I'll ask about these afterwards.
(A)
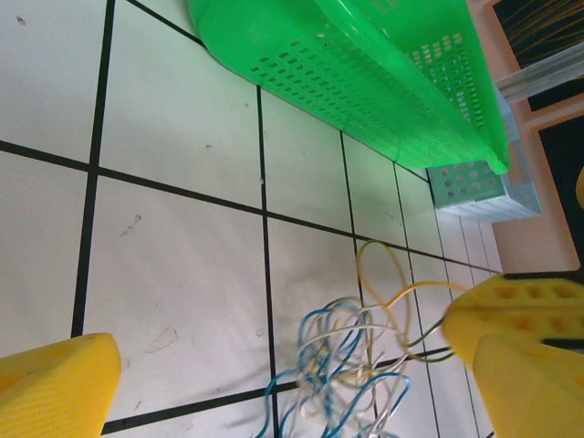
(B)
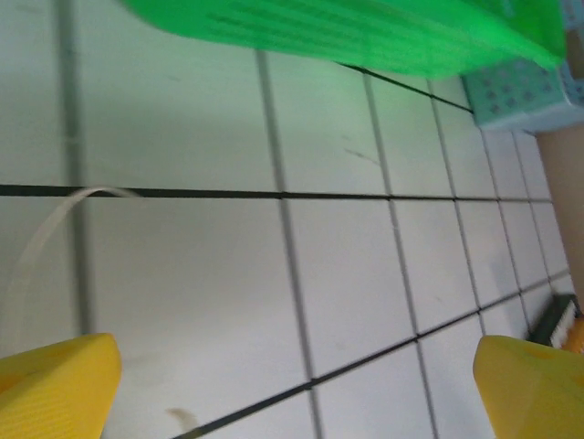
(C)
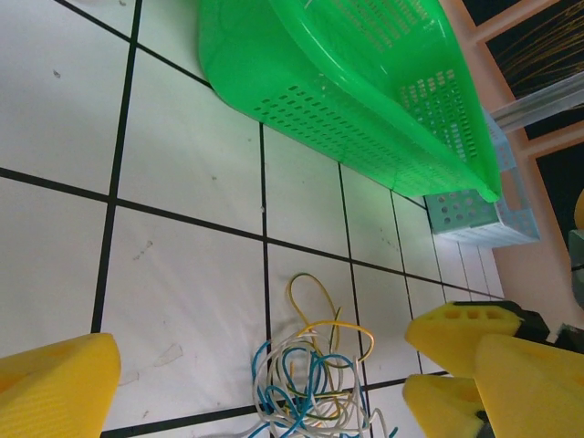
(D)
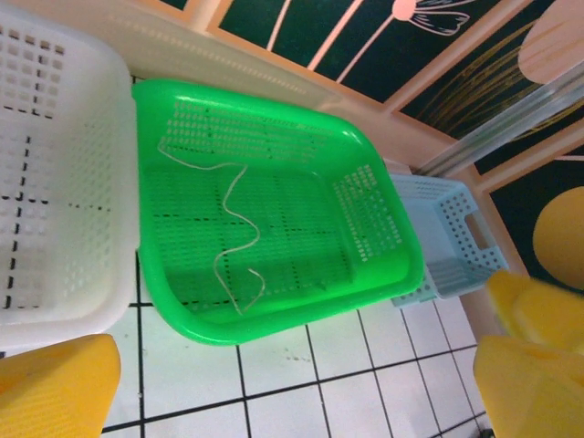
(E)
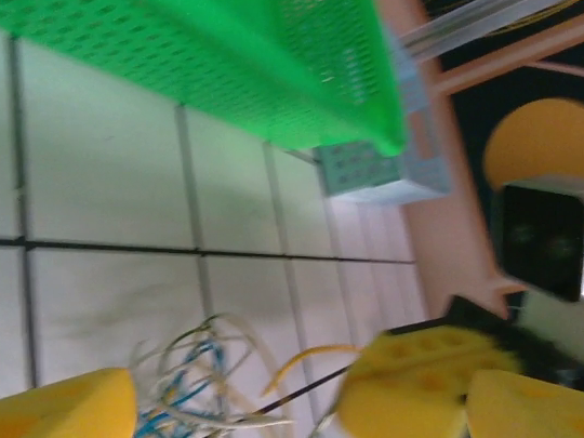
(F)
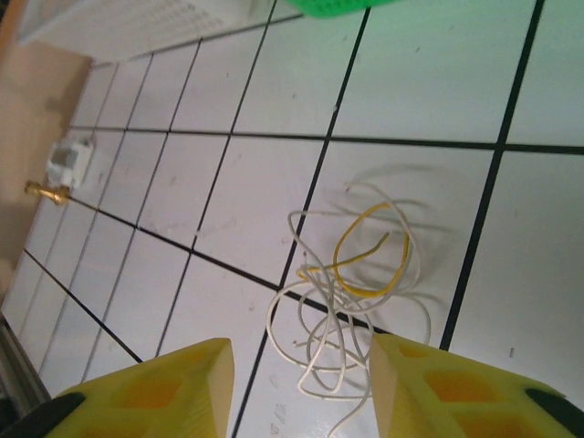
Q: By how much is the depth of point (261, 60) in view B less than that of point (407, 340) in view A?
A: 109 mm.
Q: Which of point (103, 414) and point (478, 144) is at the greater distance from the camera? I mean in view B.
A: Point (478, 144).
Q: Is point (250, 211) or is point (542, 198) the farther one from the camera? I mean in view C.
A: Point (542, 198).
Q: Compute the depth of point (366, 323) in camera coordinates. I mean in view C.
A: Approx. 300 mm.
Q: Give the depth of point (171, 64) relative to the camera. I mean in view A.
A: Approx. 197 mm.
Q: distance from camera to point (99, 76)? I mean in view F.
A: Approx. 531 mm.
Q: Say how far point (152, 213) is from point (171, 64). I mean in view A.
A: Approx. 88 mm.
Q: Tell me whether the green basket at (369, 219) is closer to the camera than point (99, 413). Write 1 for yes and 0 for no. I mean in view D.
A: 0
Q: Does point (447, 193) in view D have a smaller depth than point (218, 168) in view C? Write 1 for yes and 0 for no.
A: 0
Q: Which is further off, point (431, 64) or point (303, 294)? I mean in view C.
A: Point (431, 64).
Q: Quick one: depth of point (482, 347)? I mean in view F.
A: Approx. 149 mm.
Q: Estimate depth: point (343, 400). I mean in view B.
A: Approx. 196 mm.
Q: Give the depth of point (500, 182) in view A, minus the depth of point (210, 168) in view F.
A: 96 mm.
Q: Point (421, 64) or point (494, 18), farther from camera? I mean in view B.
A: Point (421, 64).
